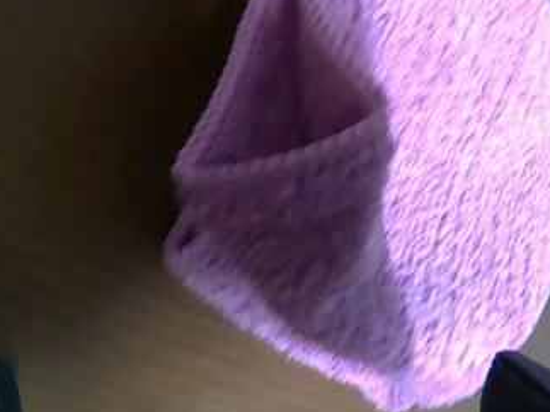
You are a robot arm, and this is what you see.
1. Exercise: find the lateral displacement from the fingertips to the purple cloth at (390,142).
right: 0.025 m
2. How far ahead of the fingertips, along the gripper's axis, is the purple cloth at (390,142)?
~0.012 m
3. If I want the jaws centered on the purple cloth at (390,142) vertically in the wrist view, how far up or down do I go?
up: 0.039 m
